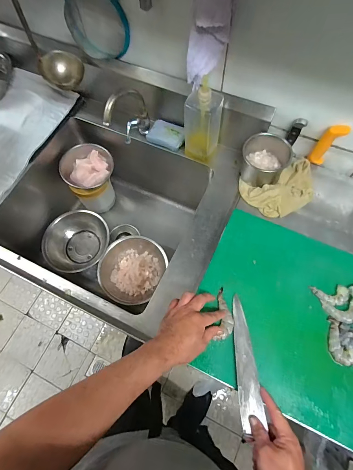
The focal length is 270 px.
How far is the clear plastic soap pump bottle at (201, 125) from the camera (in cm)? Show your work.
Endpoints: (207, 75), (195, 161)
True size ≈ 22.6 cm
Size in pixels = √((207 - 195)² + (161 - 75)²) = 87 px
Distance = focal length × true size / size in pixels = 270 × 22.6 / 87 = 70.1 cm
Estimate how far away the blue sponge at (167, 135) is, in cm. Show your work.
Endpoints: (150, 128), (184, 141)
True size ≈ 11.1 cm
Size in pixels = √((184 - 150)² + (141 - 128)²) = 36 px
Distance = focal length × true size / size in pixels = 270 × 11.1 / 36 = 83.2 cm
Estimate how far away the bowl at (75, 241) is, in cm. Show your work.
Endpoints: (41, 240), (109, 240)
True size ≈ 25.7 cm
Size in pixels = 109 - 41 = 68 px
Distance = focal length × true size / size in pixels = 270 × 25.7 / 68 = 102.0 cm
